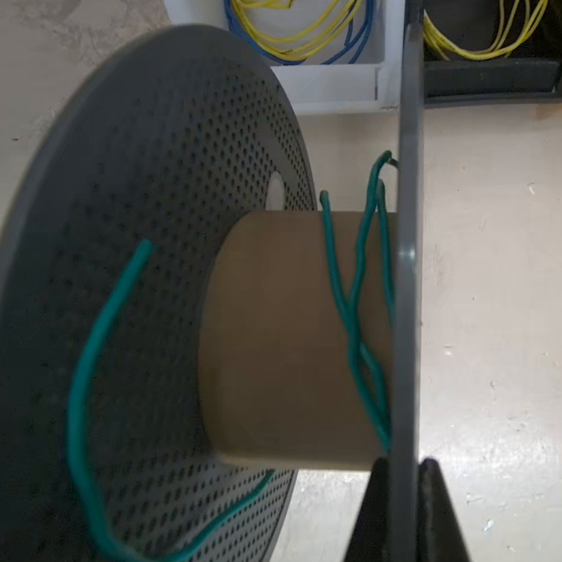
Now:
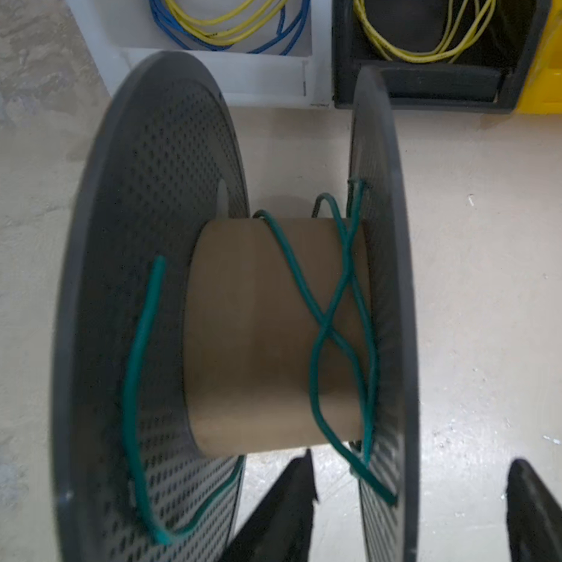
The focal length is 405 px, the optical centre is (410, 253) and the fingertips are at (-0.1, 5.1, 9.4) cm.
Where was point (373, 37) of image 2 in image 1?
[435, 40]
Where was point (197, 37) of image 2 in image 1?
[273, 55]
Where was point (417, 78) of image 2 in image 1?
[479, 74]
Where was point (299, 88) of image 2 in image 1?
[371, 93]
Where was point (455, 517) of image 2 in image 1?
[535, 500]
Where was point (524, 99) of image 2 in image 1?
out of view
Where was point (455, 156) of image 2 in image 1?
[514, 147]
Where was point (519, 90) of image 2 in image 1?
out of view
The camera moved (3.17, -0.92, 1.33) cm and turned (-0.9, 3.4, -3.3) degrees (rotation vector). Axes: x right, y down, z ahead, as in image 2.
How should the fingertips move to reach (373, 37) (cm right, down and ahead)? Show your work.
In image 1: (435, 40)
Lens distortion: small
Without the rotation = (435, 40) rotated by (0.9, -3.4, 3.3) degrees = (424, 34)
Disparity in x = 424 − 373 = 51 px
Pixels from centre = 424 − 410 = 14 px
Depth = (focal length × move right − pixels from centre × move ahead) ÷ disparity = (405 × 3.17 − 14 × 1.33) ÷ 51 = (1283.85 − 18.62) ÷ 51 = 1265.23 ÷ 51 = 24.8 cm
Right of the camera ≈ -2.2 cm
Down from the camera ≈ -12.3 cm
From the fingertips = (right, down, depth) − fingertips = (-2.2, -12.3, 24.8) − (-0.1, 5.1, 9.4) = (-2.1, -17.4, 15.4) cm
If I closed now, would that point be between the fingertips? no
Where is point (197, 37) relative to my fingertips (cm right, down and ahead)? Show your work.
In image 1: (273, 55)
Lens distortion: small
Without the rotation = (273, 55) rotated by (0.9, -3.4, 3.3) degrees = (257, 34)
Disparity in x = 257 − 197 = 60 px
Pixels from centre = 257 − 410 = -153 px
Depth = (focal length × move right − pixels from centre × move ahead) ÷ disparity = (405 × 3.17 − (-153) × 1.33) ÷ 60 = (1283.85 − (-203.49)) ÷ 60 = 1487.34 ÷ 60 = 24.8 cm
Right of the camera ≈ -13.1 cm
Down from the camera ≈ -12.3 cm
From the fingertips = (right, down, depth) − fingertips = (-13.1, -12.3, 24.8) − (-0.1, 5.1, 9.4) = (-13.0, -17.4, 15.4) cm
If I closed now, would that point be between the fingertips? no
